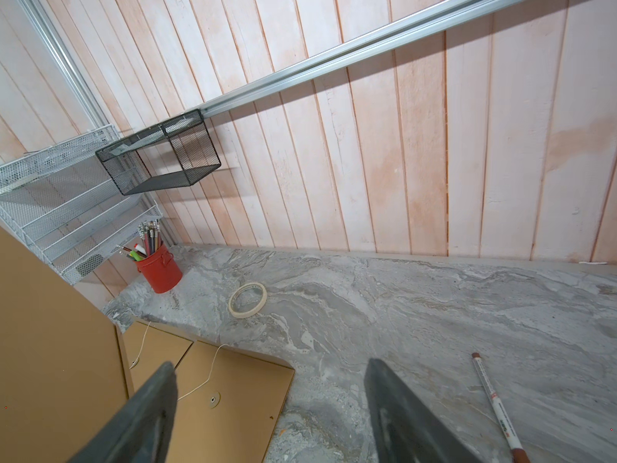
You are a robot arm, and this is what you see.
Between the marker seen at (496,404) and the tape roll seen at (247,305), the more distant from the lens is the tape roll.
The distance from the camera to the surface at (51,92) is 66 centimeters.
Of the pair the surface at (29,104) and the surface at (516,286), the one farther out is the surface at (29,104).
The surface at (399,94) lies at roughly 45 centimeters from the camera.
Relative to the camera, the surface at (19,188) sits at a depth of 55 centimeters.
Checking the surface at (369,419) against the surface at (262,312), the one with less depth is the surface at (369,419).
